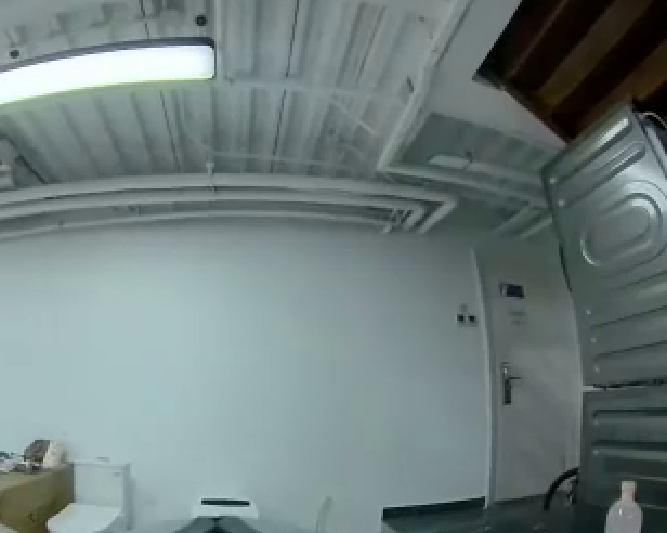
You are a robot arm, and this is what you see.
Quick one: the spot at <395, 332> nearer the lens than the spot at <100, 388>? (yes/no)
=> no
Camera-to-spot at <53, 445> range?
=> 1.38m
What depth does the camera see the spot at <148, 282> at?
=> 2.12m
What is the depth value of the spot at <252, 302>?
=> 2.29m
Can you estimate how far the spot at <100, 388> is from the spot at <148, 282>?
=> 0.86m
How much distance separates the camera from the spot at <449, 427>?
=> 2.39m
